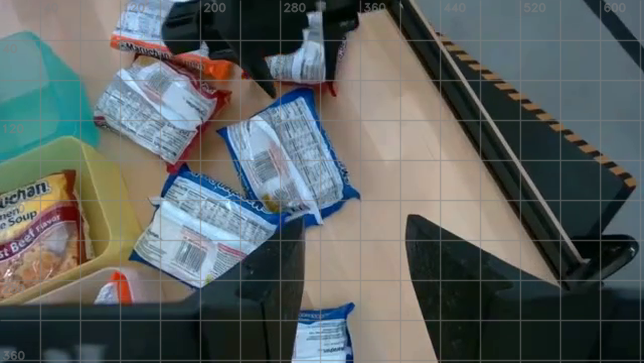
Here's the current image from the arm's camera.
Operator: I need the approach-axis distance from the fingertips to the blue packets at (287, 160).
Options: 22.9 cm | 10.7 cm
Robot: 22.9 cm
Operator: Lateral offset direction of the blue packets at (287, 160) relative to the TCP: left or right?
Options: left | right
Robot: left
